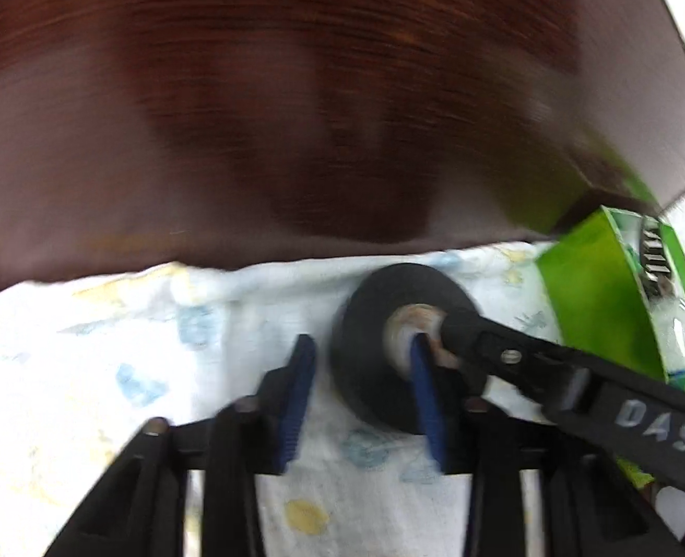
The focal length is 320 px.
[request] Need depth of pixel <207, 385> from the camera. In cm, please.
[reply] 10.8 centimetres
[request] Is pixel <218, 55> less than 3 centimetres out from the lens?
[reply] No
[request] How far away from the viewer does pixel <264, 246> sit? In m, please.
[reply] 0.110 metres
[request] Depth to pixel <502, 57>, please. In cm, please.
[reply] 5.7 centimetres
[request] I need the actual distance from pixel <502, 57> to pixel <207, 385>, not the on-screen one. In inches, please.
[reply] 5.5 inches
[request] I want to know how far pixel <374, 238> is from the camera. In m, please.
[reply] 0.124 metres
